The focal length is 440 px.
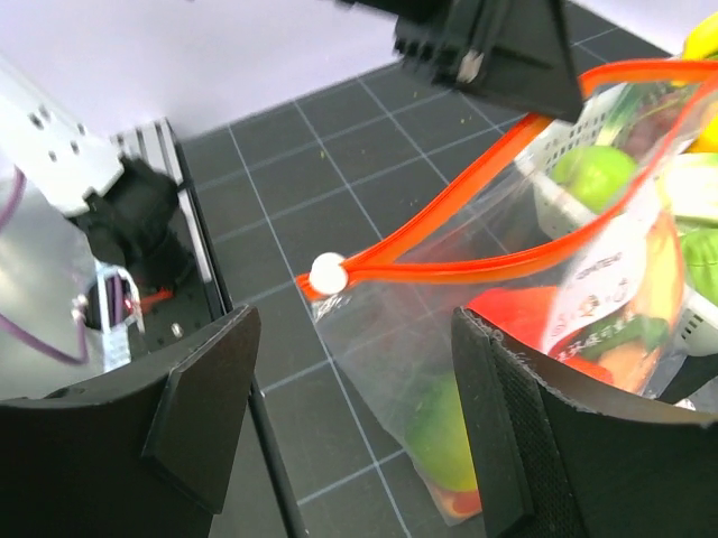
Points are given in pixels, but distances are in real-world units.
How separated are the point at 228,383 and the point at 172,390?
0.111 feet

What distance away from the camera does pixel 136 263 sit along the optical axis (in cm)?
42.8

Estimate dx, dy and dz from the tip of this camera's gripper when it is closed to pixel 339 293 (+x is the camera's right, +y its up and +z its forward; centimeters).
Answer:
(-0.6, 0.7, 4.3)

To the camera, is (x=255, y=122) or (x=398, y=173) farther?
(x=255, y=122)

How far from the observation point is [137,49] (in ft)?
1.964

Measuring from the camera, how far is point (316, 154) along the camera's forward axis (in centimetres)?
59.8

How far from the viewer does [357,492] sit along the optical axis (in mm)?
352

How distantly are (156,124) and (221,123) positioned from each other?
3.91 inches

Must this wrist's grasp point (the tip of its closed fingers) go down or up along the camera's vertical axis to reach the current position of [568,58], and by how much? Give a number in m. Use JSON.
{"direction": "up", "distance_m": 0.121}

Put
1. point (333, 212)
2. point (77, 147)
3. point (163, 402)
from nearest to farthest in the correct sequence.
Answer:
point (163, 402) < point (77, 147) < point (333, 212)

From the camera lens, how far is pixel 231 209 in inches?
21.90

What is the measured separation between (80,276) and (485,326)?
0.539 m

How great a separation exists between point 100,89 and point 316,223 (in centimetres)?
38.8

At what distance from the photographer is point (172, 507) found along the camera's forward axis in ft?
0.276

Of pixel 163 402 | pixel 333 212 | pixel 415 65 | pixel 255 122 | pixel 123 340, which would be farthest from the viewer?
pixel 255 122

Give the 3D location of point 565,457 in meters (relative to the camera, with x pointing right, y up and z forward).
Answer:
(0.030, -0.028, 0.064)

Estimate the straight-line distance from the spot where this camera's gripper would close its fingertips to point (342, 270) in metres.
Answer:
0.043

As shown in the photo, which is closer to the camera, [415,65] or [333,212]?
[415,65]

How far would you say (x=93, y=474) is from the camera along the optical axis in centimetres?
6.1

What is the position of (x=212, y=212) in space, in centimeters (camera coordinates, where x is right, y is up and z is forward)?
(-18.9, 7.2, 55.9)

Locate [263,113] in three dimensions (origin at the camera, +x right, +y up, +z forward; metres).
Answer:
(-0.149, 0.237, 0.668)

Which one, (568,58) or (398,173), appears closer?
(568,58)

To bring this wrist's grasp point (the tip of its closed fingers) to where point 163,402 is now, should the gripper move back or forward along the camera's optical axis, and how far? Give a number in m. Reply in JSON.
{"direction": "back", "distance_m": 0.071}

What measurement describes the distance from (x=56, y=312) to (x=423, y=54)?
50.2 centimetres

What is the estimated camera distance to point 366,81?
682 mm

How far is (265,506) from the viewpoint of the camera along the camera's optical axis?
0.352m

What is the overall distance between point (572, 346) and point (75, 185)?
15.01 inches
